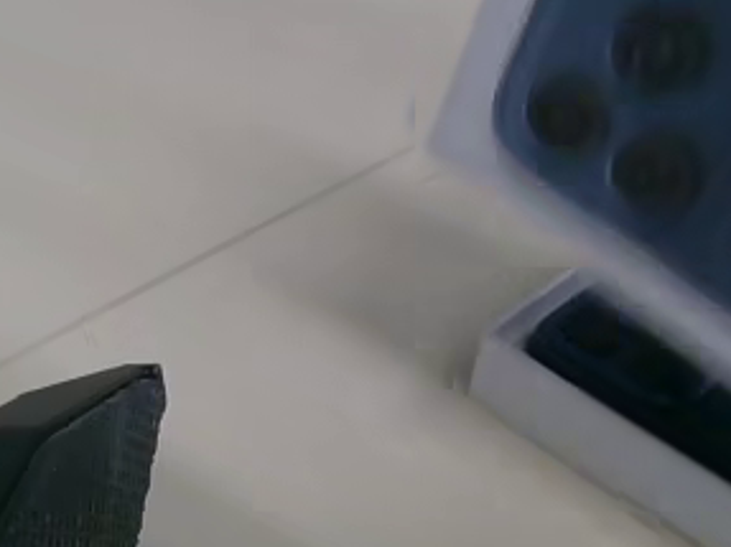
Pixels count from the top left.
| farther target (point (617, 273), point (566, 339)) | point (566, 339) |
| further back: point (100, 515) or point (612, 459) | point (612, 459) |
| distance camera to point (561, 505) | 0.246 m |
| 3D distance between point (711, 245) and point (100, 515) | 0.139 m |
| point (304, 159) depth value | 0.360 m |
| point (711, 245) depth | 0.189 m |
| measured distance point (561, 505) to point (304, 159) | 0.166 m |
